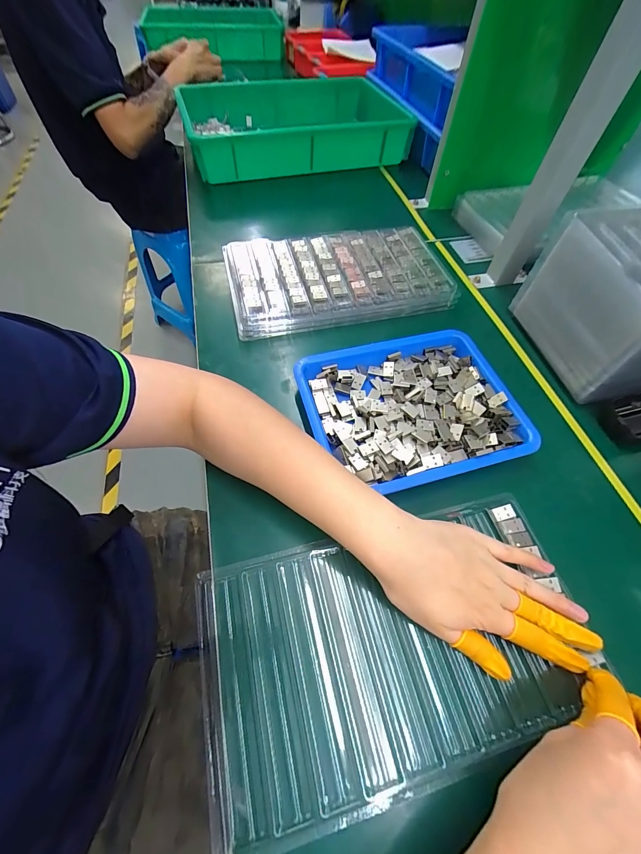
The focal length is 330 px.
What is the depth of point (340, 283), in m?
0.449
